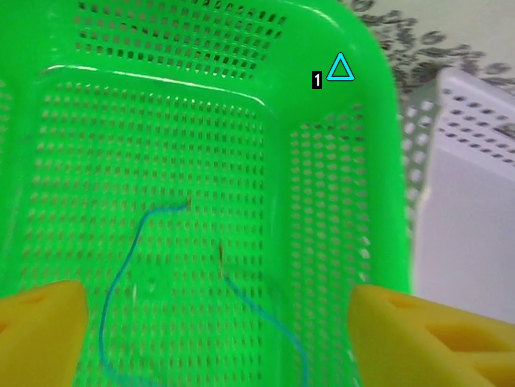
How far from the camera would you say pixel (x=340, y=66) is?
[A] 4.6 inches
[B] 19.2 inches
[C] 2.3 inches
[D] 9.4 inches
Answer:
D
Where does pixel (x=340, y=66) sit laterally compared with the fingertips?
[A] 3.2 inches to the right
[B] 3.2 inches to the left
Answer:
A
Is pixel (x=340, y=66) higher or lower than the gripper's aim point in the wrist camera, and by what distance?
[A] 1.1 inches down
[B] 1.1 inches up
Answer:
B
